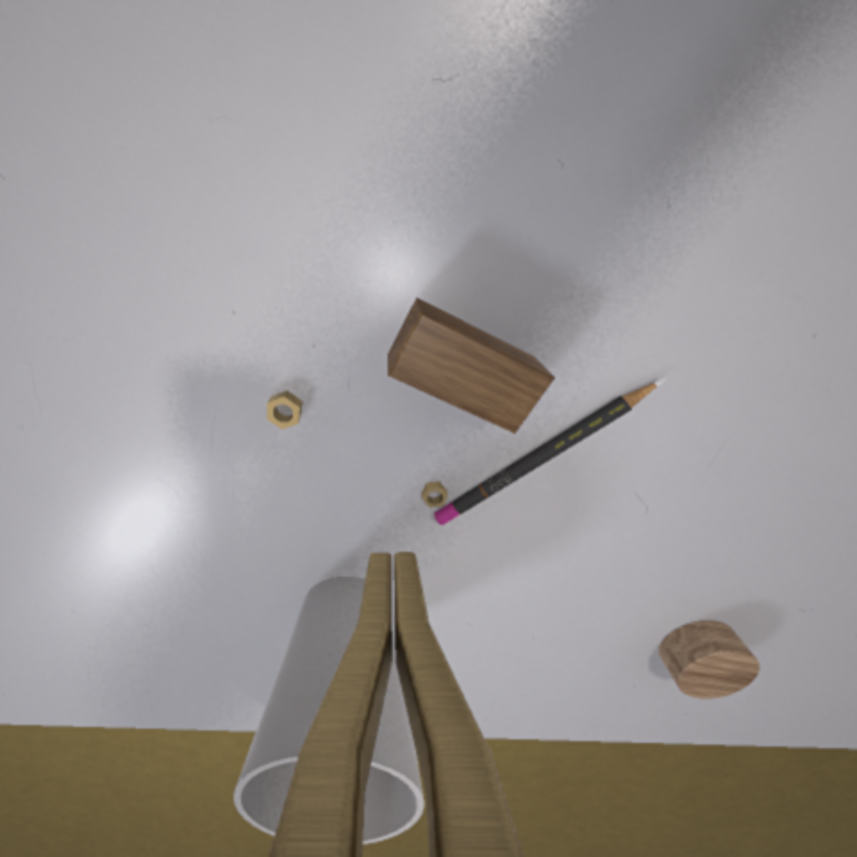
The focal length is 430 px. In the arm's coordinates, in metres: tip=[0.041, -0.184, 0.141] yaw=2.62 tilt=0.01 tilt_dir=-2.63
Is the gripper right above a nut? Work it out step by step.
Nut: pixel (277, 415)
Going straight down, the gripper lands at: (389, 411)
Offset right in the image ~ -0.058 m
Offset up in the image ~ 0.000 m
Image right, in the arm's axes = (cos(yaw), sin(yaw)) = (cos(2.62), sin(2.62)) = (-0.867, 0.498)
Image up, in the arm's axes = (-sin(yaw), cos(yaw)) = (-0.498, -0.867)
Move = offset right * image right + offset up * image up = -0.058 * (-0.867, 0.498) + 0.000 * (-0.498, -0.867) = (0.050, -0.029) m
Target = tip + move = (0.041, -0.184) + (0.050, -0.029) = (0.091, -0.213) m
Length of the move = sqrt(0.050**2 + (-0.029)**2) = 0.058 m
Lined up (within 0.02 m)? 0.058 >= 0.02, so no
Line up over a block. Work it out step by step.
Block: pixel (466, 366)
Going straight down, the gripper lands at: (389, 411)
Offset right in the image ~ 0.032 m
Offset up in the image ~ 0.035 m
Image right, in the arm's axes = (cos(yaw), sin(yaw)) = (cos(2.62), sin(2.62)) = (-0.867, 0.498)
Image up, in the arm's axes = (-sin(yaw), cos(yaw)) = (-0.498, -0.867)
Move = offset right * image right + offset up * image up = 0.032 * (-0.867, 0.498) + 0.035 * (-0.498, -0.867) = (-0.045, -0.014) m
Target = tip + move = (0.041, -0.184) + (-0.045, -0.014) = (-0.004, -0.198) m
Length of the move = sqrt((-0.045)**2 + (-0.014)**2) = 0.047 m
Lined up before moving (within 0.02 m)? 0.047 >= 0.02, so no
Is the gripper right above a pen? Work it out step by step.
Pen: pixel (543, 452)
Going straight down, the gripper lands at: (389, 411)
Offset right in the image ~ 0.081 m
Offset up in the image ~ -0.022 m
Image right, in the arm's axes = (cos(yaw), sin(yaw)) = (cos(2.62), sin(2.62)) = (-0.867, 0.498)
Image up, in the arm's axes = (-sin(yaw), cos(yaw)) = (-0.498, -0.867)
Move = offset right * image right + offset up * image up = 0.081 * (-0.867, 0.498) + (-0.022) * (-0.498, -0.867) = (-0.059, 0.059) m
Target = tip + move = (0.041, -0.184) + (-0.059, 0.059) = (-0.018, -0.125) m
Length of the move = sqrt((-0.059)**2 + 0.059**2) = 0.083 m
Lined up (within 0.02 m)? 0.083 >= 0.02, so no
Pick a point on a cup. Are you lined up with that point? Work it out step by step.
Cup: pixel (299, 707)
Going straight down, the gripper lands at: (389, 411)
Offset right in the image ~ -0.044 m
Offset up in the image ~ -0.110 m
Image right, in the arm's axes = (cos(yaw), sin(yaw)) = (cos(2.62), sin(2.62)) = (-0.867, 0.498)
Image up, in the arm's axes = (-sin(yaw), cos(yaw)) = (-0.498, -0.867)
Move = offset right * image right + offset up * image up = -0.044 * (-0.867, 0.498) + (-0.110) * (-0.498, -0.867) = (0.093, 0.073) m
Target = tip + move = (0.041, -0.184) + (0.093, 0.073) = (0.134, -0.111) m
Length of the move = sqrt(0.093**2 + 0.073**2) = 0.118 m
Lined up (within 0.02 m)? 0.118 >= 0.02, so no
